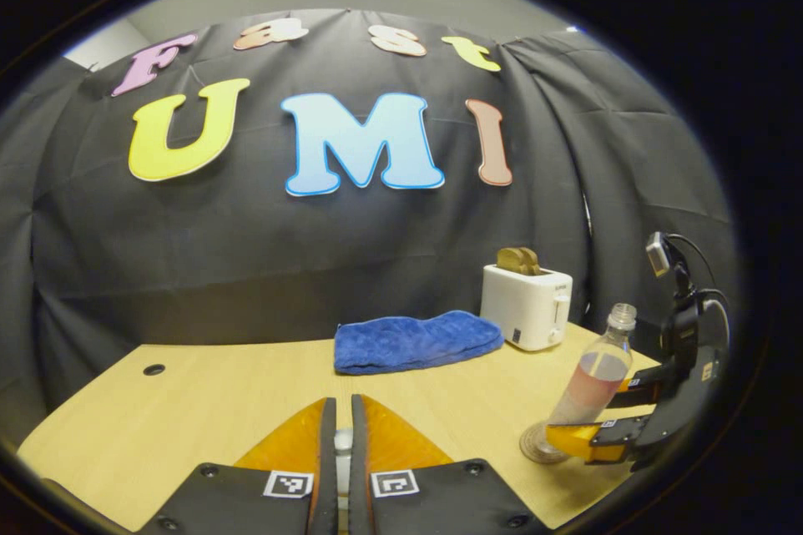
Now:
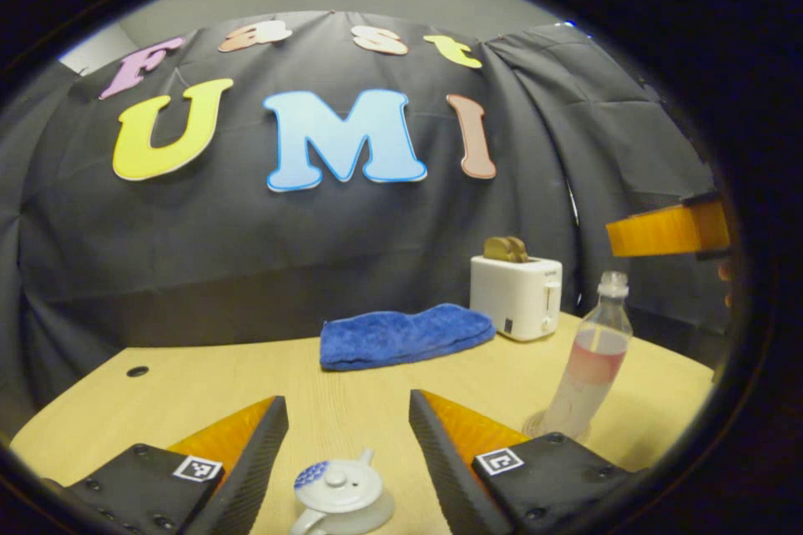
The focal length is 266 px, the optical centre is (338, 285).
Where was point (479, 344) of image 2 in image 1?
[487, 352]
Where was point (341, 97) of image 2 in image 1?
[360, 100]
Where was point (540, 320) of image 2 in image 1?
[547, 332]
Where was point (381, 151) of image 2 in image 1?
[399, 157]
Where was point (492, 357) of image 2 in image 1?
[499, 366]
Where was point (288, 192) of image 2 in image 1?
[306, 197]
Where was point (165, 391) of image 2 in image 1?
[183, 390]
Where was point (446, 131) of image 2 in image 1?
[464, 137]
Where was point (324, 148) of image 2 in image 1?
[342, 154]
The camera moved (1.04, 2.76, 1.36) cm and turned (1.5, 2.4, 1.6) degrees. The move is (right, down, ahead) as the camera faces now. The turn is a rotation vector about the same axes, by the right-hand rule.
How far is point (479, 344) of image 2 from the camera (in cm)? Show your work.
Match in image 1: (487, 352)
Lens distortion: too large to triangulate
Estimated depth ≈ 47.9 cm
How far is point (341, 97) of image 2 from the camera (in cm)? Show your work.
Match in image 1: (360, 100)
Lens distortion: too large to triangulate
Estimated depth ≈ 53.2 cm
